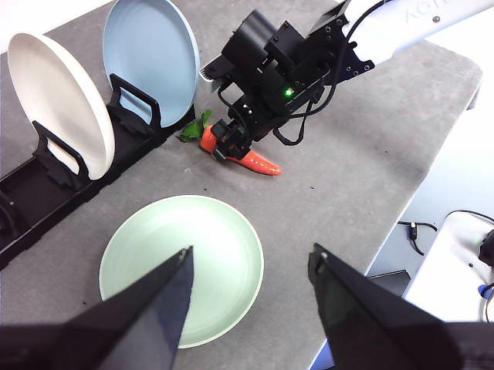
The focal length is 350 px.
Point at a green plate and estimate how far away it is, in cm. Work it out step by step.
Position in the image: (177, 223)
Edge pixels: (122, 224), (250, 305)
Span in the image = sqrt((250 - 122)^2 + (305 - 224)^2) = 151 px
Physical span: about 20.0 cm
Depth = focal length * physical span / span in the image = 350 * 20.0 / 151 = 46.4 cm
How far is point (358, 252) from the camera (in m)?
0.490
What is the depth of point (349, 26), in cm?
35.3
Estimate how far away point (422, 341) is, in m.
0.062
